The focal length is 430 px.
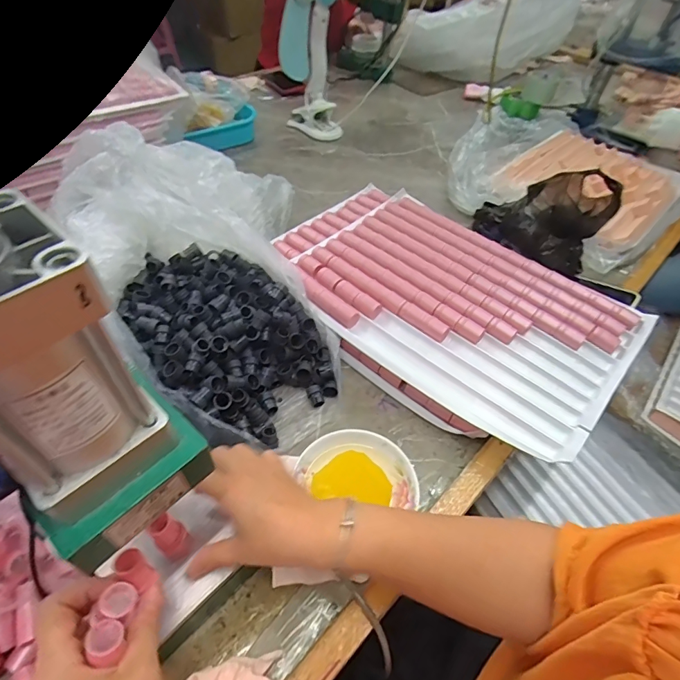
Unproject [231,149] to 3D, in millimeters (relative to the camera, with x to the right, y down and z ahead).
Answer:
(-261, -460, 1030)

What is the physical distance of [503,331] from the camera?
55.8cm

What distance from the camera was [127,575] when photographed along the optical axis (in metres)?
0.30

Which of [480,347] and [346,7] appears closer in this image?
[480,347]

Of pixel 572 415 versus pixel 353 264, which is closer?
pixel 572 415

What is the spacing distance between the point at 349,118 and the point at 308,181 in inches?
10.51

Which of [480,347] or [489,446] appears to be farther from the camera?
[480,347]

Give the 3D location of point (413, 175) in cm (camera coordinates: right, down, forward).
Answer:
(16.9, -38.0, 98.8)

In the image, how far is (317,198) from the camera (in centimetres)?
87.5

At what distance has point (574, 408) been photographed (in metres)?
0.50

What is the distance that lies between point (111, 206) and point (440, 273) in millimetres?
461

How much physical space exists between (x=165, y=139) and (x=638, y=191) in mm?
913

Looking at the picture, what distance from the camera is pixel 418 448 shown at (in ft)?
1.71

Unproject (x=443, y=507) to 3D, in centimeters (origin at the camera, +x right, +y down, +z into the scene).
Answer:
(11.0, 17.8, 45.2)

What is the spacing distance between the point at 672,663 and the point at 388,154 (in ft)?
3.35

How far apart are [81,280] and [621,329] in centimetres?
64.0

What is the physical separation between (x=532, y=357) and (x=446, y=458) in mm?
170

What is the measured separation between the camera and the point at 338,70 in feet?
4.36

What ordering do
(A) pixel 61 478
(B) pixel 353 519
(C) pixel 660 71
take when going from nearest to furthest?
(A) pixel 61 478
(B) pixel 353 519
(C) pixel 660 71

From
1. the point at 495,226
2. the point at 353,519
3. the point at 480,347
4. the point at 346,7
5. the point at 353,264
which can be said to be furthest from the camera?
the point at 346,7

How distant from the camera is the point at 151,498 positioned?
256 mm

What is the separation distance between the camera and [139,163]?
2.040 ft

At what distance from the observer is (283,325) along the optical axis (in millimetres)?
564
